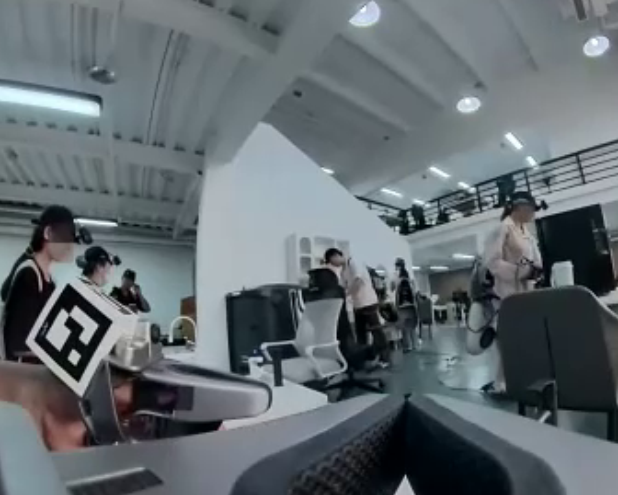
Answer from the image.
1. distance camera the spot at pixel [422, 83]
[cm] Digits only.
597
2. How far is it from the spot at pixel [422, 83] over to the spot at pixel [326, 361]? [cm] Digits only.
689
3. How far away from the viewer does the spot at pixel [556, 48] sit? [cm] Digits only.
355
4. What's the range from the camera to the spot at pixel [434, 192]? [cm] Digits only.
804
5. What's the camera's distance to the spot at pixel [274, 343]? [cm] Digits only.
243
6. Where along the depth axis is the spot at pixel [197, 107], counting from the camera? [cm] Digits only.
257
